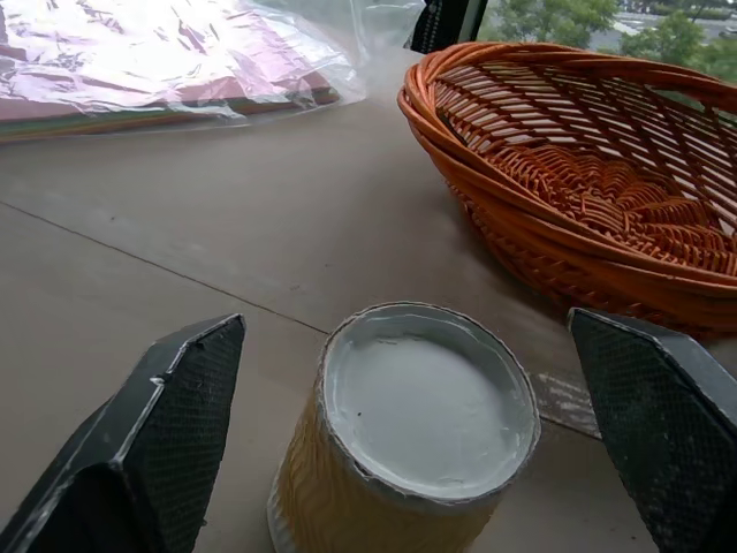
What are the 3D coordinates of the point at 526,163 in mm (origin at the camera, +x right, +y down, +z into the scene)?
(113, -80, 310)

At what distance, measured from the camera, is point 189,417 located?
7.2cm

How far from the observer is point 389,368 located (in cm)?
10.4

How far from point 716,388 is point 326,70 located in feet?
1.22

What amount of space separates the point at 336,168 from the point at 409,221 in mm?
71

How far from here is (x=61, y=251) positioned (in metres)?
0.21

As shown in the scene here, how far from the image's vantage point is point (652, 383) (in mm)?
74

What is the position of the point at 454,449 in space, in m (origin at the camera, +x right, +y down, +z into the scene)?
(0.019, 0.035, 0.092)

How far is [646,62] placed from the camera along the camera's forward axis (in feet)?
1.04

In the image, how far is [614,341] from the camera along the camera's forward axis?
0.09 m

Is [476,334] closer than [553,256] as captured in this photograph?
Yes

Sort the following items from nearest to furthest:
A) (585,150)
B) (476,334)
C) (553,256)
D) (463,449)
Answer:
(463,449) → (476,334) → (553,256) → (585,150)

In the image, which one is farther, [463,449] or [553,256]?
[553,256]

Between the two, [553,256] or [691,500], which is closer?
[691,500]

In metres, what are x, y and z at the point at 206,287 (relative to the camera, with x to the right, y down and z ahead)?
(-0.074, 0.004, 0.212)

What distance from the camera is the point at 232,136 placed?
0.32m

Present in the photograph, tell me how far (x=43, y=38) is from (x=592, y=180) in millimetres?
395

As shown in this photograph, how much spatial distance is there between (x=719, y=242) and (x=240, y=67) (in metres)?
0.35

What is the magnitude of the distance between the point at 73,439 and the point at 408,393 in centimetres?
6.3

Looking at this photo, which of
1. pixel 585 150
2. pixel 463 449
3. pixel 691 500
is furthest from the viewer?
pixel 585 150

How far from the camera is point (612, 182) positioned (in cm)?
31.6

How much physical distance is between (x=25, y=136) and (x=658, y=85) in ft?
1.36

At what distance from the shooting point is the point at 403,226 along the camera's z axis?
0.880ft
